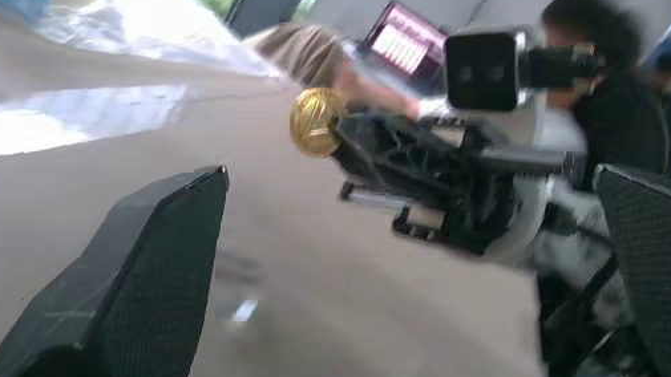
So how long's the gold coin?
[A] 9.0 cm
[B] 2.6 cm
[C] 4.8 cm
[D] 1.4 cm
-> B
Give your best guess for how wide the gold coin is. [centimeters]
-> 1.7 cm.
